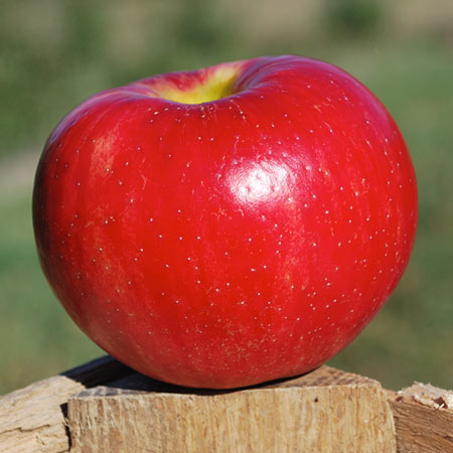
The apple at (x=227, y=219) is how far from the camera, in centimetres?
23.8cm, roughly.

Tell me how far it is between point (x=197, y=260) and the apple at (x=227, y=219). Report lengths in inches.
0.4in

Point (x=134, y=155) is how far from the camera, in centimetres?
Looks like 24.4cm.

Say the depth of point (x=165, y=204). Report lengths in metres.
Somewhere near 0.239m.

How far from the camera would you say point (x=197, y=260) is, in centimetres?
Its depth is about 24.0cm.

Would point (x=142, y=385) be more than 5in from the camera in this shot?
yep

